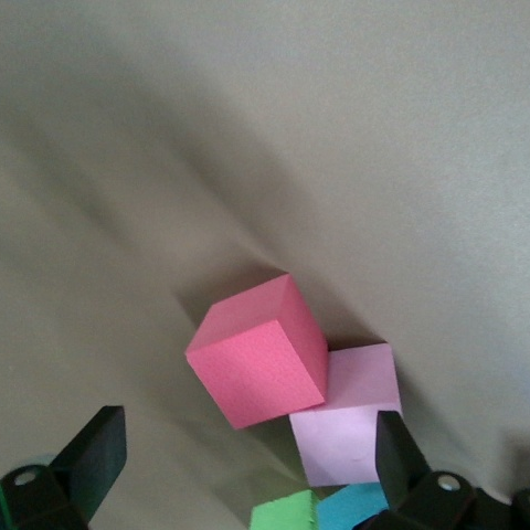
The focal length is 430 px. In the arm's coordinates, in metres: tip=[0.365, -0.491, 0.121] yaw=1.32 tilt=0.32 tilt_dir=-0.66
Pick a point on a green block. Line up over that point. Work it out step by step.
Green block: pixel (293, 512)
Going straight down, the gripper lands at: (275, 335)
Gap right in the picture ≈ 0.003 m
Gap up in the picture ≈ -0.190 m
Picture right, in the arm's axes = (cos(yaw), sin(yaw)) = (cos(1.32), sin(1.32)) = (0.248, 0.969)
Picture up, in the arm's axes = (-sin(yaw), cos(yaw)) = (-0.969, 0.248)
Move = gap right * picture right + gap up * picture up = 0.003 * (0.248, 0.969) + (-0.190) * (-0.969, 0.248) = (0.185, -0.044) m
Goal = tip + move = (0.365, -0.491) + (0.185, -0.044) = (0.550, -0.535) m
Length of the move = sqrt(0.185^2 + (-0.044)^2) = 0.190 m
Lined up to begin with (within 0.02 m)? 0.190 >= 0.02, so no
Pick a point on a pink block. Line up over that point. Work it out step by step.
Pink block: pixel (256, 352)
Going straight down, the gripper lands at: (275, 335)
Gap right in the picture ≈ -0.012 m
Gap up in the picture ≈ -0.011 m
Picture right, in the arm's axes = (cos(yaw), sin(yaw)) = (cos(1.32), sin(1.32)) = (0.248, 0.969)
Picture up, in the arm's axes = (-sin(yaw), cos(yaw)) = (-0.969, 0.248)
Move = gap right * picture right + gap up * picture up = -0.012 * (0.248, 0.969) + (-0.011) * (-0.969, 0.248) = (0.008, -0.014) m
Goal = tip + move = (0.365, -0.491) + (0.008, -0.014) = (0.373, -0.505) m
Length of the move = sqrt(0.008^2 + (-0.014)^2) = 0.016 m
Lined up to begin with (within 0.02 m)? 0.016 < 0.02, so yes
